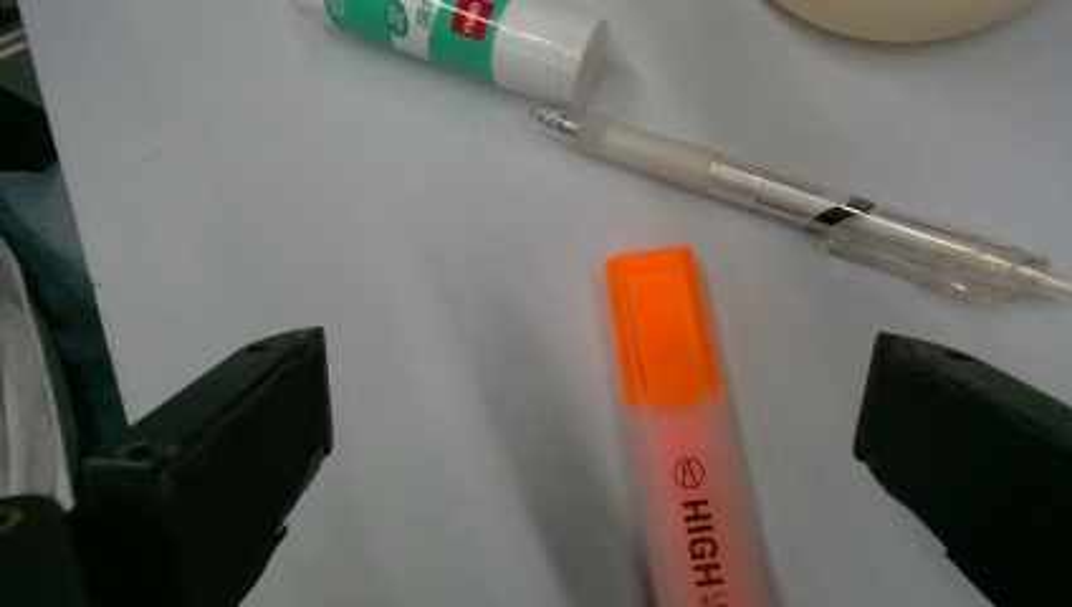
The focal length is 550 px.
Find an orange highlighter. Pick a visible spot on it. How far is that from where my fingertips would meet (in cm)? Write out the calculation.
Where the fingertips would meet: at (578, 335), depth ~ 11.2 cm
Orange highlighter: at (681, 418), depth ~ 13.1 cm
Ahead = object depth - fingertip depth = 13.1 - 11.2 = 1.9 cm
Right of the fingertips ~ 2.6 cm
Down from the fingertips ~ 2.1 cm
Distance = sqrt(ahead**2 + right**2 + down**2) = sqrt(1.9**2 + 2.6**2 + 2.1**2) = 3.8 cm
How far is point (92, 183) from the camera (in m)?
0.18
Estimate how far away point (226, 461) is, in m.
0.06
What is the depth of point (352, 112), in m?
0.17
